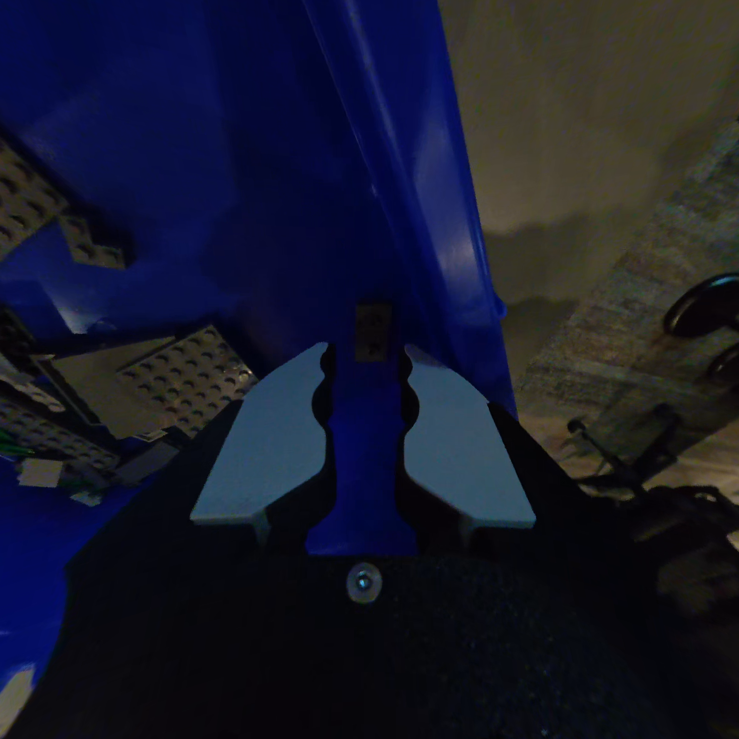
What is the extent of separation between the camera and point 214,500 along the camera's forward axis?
0.07 m

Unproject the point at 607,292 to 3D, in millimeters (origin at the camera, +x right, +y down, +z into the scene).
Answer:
(770, -249, 1001)

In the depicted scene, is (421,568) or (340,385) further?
(340,385)

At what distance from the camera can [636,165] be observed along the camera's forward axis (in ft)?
0.38

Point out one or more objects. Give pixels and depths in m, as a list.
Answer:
- blue bin (248,160): 0.104 m

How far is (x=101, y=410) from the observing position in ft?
0.47

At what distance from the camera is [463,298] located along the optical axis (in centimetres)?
9.0

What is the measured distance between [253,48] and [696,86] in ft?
0.46

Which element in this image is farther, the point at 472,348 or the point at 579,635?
the point at 472,348

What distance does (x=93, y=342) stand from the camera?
0.14 metres

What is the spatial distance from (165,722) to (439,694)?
0.03 m

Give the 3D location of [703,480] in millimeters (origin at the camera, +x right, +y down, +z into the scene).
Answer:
(2039, 680, 1891)

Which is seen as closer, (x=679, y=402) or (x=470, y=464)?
(x=470, y=464)

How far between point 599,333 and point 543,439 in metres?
0.60

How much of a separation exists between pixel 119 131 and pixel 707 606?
1686mm

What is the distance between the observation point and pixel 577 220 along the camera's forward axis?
0.421 feet

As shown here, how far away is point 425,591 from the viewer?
4.8 cm

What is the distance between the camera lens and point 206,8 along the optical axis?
0.08 meters
